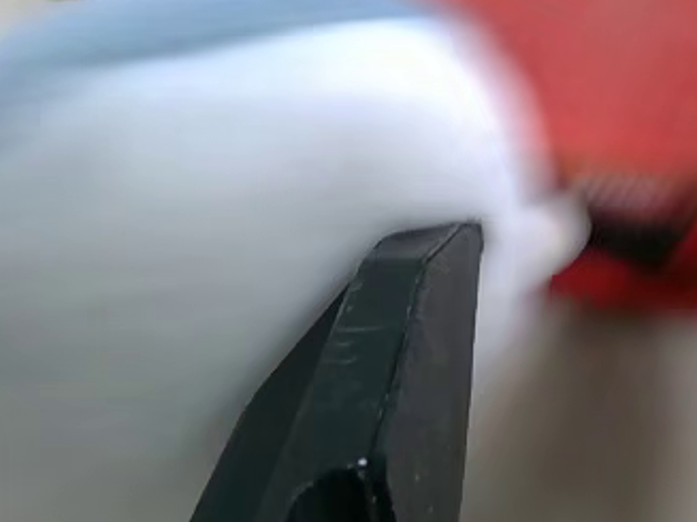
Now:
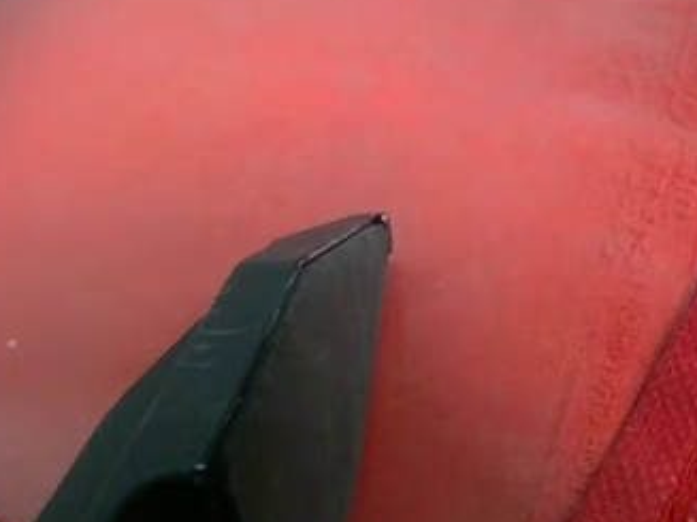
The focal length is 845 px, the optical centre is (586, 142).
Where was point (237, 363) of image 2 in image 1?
on the gripper
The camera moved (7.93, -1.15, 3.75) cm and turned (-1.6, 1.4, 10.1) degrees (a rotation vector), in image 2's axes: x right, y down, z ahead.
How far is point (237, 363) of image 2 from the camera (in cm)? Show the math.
Same point in image 1: it moves with the camera, so can't triangulate
Depth ≈ 6.5 cm
